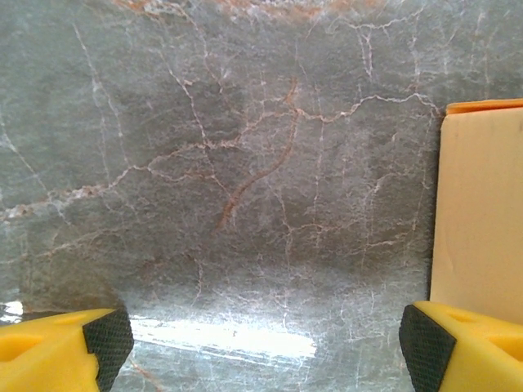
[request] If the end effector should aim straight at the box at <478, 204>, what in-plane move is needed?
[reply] Right: 0.058 metres, then up: 0.033 metres.
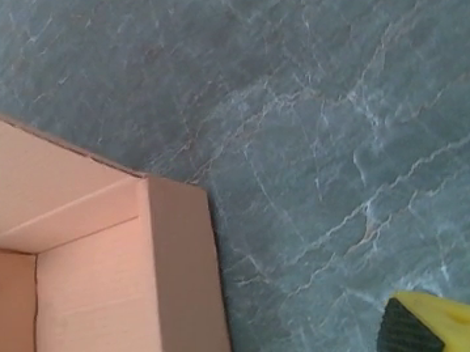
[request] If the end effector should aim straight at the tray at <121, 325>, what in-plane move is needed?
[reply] Left: 0.022 metres, then down: 0.131 metres.
